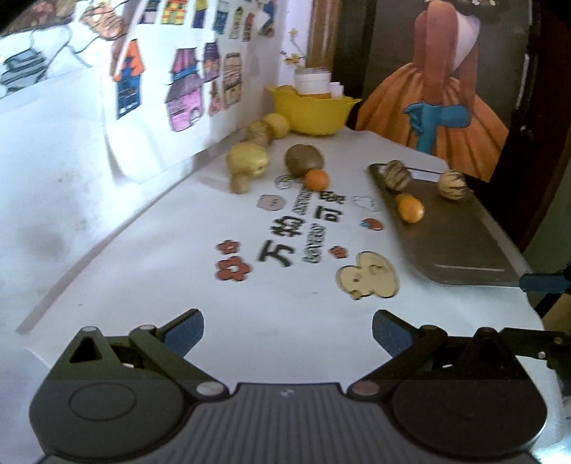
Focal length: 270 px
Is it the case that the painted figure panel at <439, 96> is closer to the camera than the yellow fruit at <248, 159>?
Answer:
nope
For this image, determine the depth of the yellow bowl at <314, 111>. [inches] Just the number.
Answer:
19.9
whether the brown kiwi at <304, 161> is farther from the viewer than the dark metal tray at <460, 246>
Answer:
yep
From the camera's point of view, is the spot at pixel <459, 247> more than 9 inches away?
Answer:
yep
